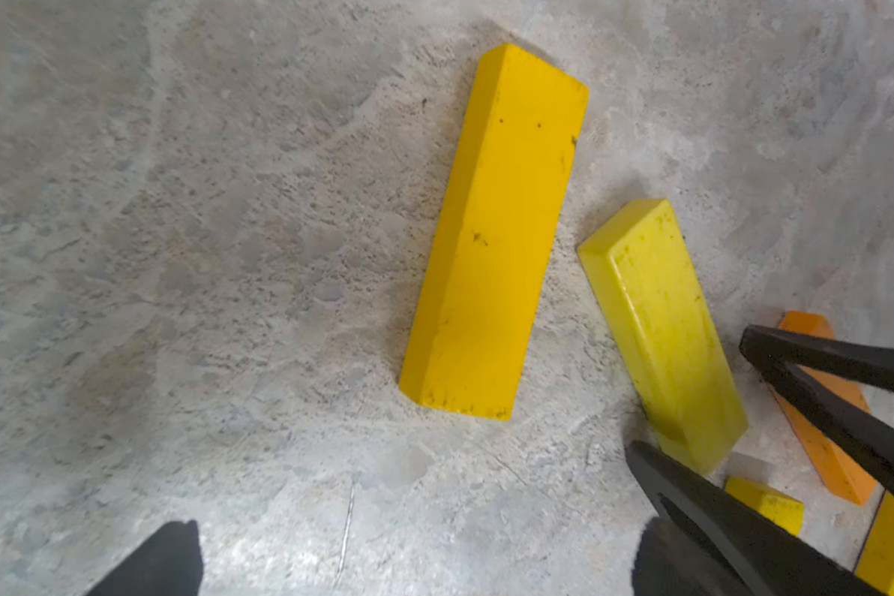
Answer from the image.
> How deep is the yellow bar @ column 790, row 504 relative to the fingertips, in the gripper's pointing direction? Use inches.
2.6
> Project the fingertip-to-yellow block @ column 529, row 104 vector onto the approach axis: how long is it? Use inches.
2.7
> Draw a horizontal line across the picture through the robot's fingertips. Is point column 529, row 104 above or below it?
above
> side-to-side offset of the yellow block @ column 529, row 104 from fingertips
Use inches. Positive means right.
+1.1
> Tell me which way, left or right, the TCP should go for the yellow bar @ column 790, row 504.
right
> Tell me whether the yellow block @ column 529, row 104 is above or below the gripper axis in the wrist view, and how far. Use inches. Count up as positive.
+2.4
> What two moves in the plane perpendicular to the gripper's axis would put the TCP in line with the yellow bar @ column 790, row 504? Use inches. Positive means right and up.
+5.5, -3.0
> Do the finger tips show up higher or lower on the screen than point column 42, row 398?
lower
